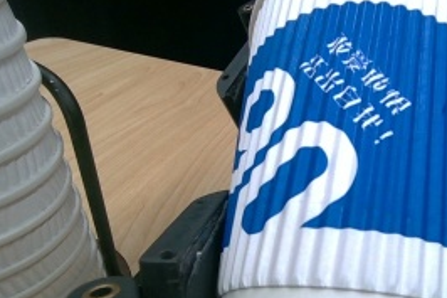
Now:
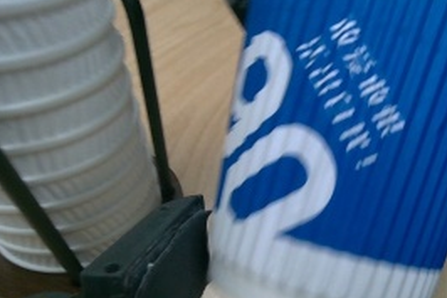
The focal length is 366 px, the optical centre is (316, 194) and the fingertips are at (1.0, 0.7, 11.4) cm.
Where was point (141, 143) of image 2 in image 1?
[85, 231]
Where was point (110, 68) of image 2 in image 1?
[49, 165]
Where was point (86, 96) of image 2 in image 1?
[27, 194]
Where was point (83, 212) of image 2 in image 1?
out of view
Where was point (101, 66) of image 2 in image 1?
[41, 165]
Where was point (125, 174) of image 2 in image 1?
[68, 263]
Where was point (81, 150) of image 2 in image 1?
[21, 248]
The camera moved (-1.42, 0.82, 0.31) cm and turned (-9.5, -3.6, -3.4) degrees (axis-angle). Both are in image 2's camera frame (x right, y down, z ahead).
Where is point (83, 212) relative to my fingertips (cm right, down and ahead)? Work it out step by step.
Match in image 1: out of view, so can't triangulate
Estimated depth ≈ 15.3 cm
Right of the camera ≈ -9.9 cm
Down from the camera ≈ 0.8 cm
From the fingertips = (right, down, depth) - fingertips = (-9.9, 0.8, 15.3) - (1.0, 0.7, 11.4) = (-10.9, 0.1, 3.9) cm
Is that point where the fingertips would close? no
